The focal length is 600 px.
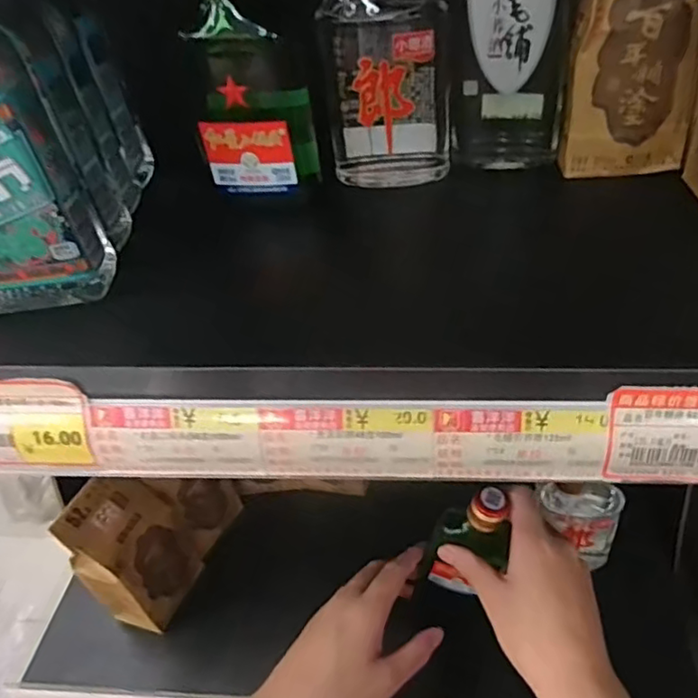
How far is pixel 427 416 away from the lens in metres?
0.208

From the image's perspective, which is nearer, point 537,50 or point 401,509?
point 537,50

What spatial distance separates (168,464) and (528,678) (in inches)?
10.82

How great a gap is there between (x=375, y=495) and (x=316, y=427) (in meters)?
0.414

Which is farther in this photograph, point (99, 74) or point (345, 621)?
point (345, 621)

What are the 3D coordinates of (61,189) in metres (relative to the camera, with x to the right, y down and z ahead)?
(-0.117, -0.065, 0.266)

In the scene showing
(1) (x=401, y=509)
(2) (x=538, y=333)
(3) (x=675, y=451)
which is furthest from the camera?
(1) (x=401, y=509)

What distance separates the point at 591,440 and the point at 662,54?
0.215 m

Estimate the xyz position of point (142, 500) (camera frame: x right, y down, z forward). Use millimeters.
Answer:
(-166, 126, 509)

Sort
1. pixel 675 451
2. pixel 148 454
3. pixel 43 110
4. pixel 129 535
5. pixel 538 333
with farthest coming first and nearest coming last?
pixel 129 535, pixel 538 333, pixel 43 110, pixel 148 454, pixel 675 451

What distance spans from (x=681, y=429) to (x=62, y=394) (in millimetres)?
220

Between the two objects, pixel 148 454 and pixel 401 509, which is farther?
pixel 401 509

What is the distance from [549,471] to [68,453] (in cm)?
18.0

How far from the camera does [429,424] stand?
208mm

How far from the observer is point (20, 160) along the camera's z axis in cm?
25.1

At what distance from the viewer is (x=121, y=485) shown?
19.64 inches

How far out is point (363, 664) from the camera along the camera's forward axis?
401mm

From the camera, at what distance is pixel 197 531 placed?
1.869 ft

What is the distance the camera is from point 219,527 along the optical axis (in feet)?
1.952

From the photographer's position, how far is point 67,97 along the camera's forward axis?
28.6 centimetres

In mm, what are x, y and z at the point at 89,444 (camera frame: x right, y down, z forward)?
(-95, 36, 234)

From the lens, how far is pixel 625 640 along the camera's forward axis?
0.476m

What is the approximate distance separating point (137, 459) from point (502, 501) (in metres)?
0.267
